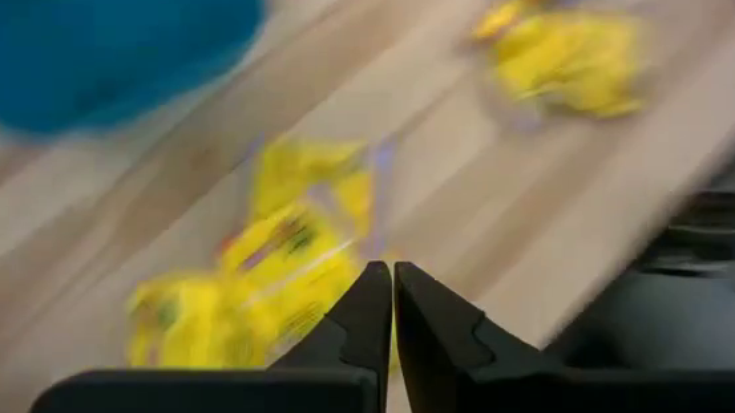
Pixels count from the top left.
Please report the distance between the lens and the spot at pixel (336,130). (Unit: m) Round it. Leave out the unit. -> 0.26
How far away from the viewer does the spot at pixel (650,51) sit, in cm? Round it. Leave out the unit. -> 32
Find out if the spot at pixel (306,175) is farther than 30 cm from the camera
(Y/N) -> N
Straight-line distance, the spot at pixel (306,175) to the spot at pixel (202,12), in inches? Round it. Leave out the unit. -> 4
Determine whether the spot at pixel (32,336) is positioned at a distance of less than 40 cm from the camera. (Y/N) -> Y
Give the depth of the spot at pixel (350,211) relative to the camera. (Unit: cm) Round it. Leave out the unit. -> 27
